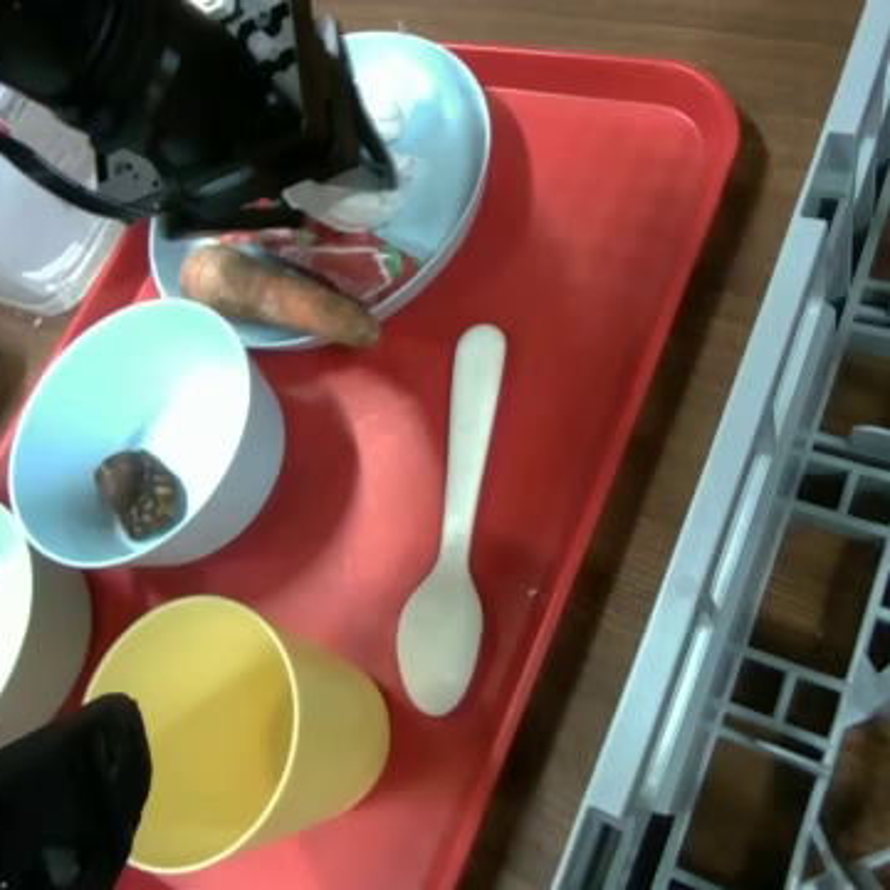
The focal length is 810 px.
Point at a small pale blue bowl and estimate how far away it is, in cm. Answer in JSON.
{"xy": [154, 384], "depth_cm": 36.7}
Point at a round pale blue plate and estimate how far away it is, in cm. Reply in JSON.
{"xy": [446, 137], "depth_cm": 39.1}
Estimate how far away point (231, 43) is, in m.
0.279
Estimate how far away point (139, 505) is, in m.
0.345
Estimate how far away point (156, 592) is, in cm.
35.0
